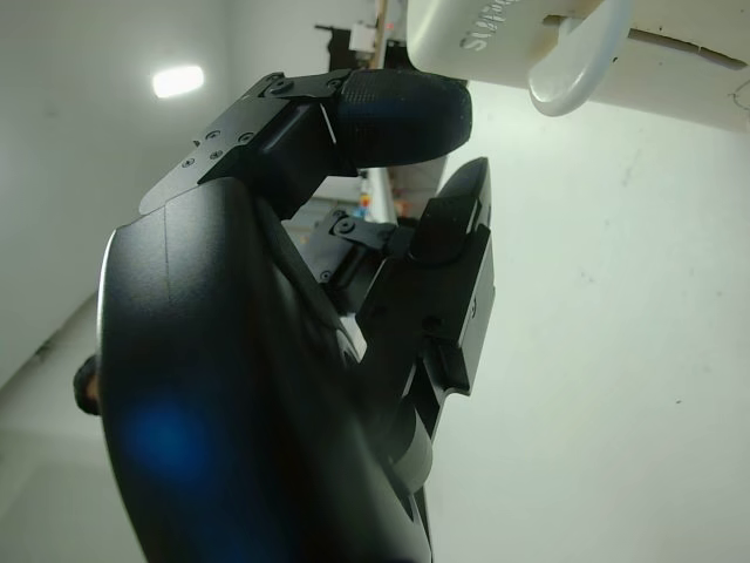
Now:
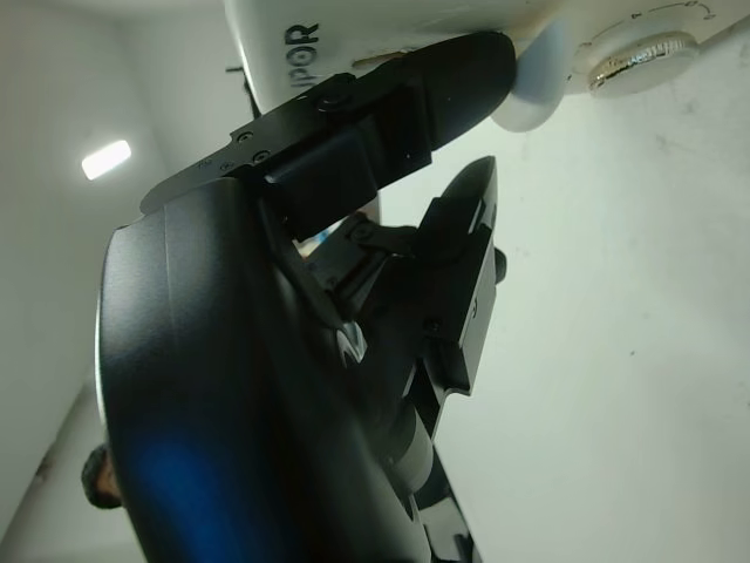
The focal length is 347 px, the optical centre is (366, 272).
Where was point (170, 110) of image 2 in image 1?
[250, 50]
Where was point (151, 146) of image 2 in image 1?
[223, 80]
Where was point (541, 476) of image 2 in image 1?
[539, 488]
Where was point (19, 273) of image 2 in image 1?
[71, 164]
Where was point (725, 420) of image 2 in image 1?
out of view
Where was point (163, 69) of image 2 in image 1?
[255, 8]
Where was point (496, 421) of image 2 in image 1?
[505, 426]
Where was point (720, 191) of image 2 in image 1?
out of view
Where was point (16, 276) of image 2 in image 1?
[69, 166]
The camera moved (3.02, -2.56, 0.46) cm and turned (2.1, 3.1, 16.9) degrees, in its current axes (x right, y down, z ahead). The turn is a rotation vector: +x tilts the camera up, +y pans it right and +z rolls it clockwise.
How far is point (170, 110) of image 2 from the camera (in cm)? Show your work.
Match in image 1: (250, 50)
Lens distortion: small
Without the rotation = (250, 50) rotated by (-2.1, -3.1, -16.9) degrees = (173, 108)
Parallax in x = 173 - 170 = 3 px, too small to triangulate
Depth ≈ 325.2 cm
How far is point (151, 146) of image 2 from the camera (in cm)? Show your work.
Match in image 1: (223, 80)
Lens distortion: small
Without the rotation = (223, 80) rotated by (-2.1, -3.1, -16.9) degrees = (155, 144)
Parallax in x = 155 - 151 = 4 px, too small to triangulate
Depth ≈ 340.8 cm
